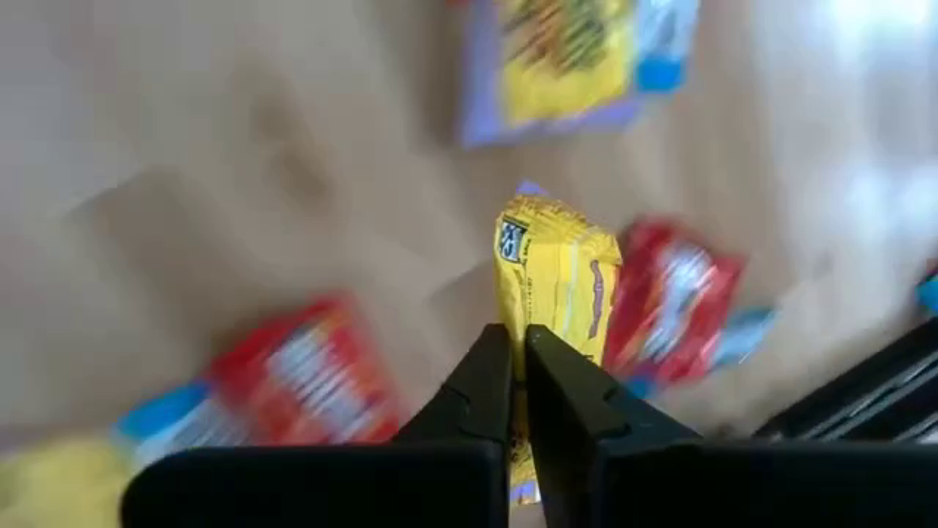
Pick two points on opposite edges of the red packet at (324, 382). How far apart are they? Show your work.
Real size ≈ 6.1 cm
Edges: (250, 421), (375, 357)
Size in the image = √((375 − 250)² + (421 − 357)²) = 140 px
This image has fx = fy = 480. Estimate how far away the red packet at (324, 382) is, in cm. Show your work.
Distance = focal length × real size / size in the image = 480 × 6.1 / 140 = 20.9 cm
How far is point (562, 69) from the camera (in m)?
0.19
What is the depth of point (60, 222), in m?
0.18
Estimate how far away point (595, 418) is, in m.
0.06
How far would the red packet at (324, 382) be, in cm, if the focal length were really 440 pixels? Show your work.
Distance = focal length × real size / size in the image = 440 × 6.1 / 140 = 19.2 cm
